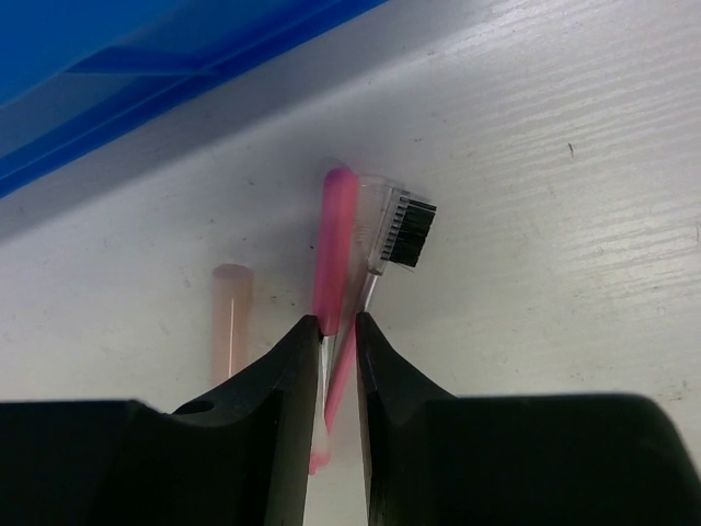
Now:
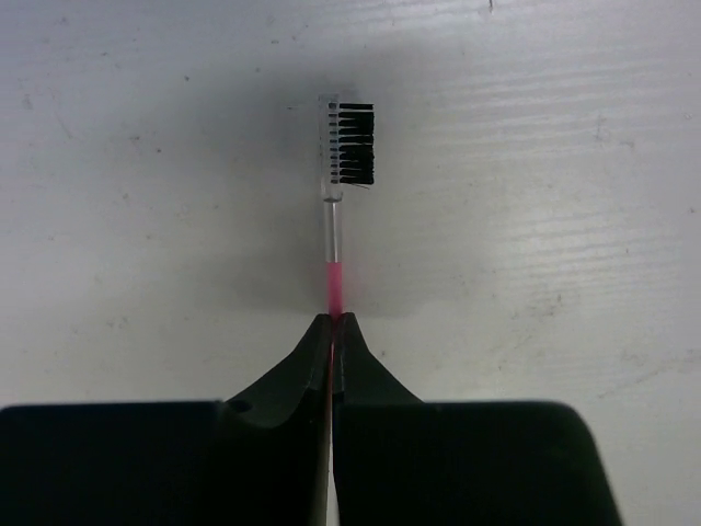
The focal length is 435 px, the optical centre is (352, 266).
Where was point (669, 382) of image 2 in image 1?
out of view
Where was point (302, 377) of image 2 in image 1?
on the gripper
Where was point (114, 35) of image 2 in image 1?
[250, 226]
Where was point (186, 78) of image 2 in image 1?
[311, 248]
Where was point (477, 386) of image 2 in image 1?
hidden
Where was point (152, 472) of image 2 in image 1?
on the gripper
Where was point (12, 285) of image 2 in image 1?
hidden
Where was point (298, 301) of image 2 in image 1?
hidden
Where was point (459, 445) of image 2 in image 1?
on the gripper
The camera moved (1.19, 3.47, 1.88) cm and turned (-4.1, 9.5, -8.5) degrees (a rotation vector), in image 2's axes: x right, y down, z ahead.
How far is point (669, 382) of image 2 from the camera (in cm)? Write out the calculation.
In image 1: out of view, so can't triangulate
Estimated depth ≈ 16.0 cm
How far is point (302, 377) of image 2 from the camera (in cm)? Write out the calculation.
In image 1: it moves with the camera, so can't triangulate
Estimated depth ≈ 8.9 cm
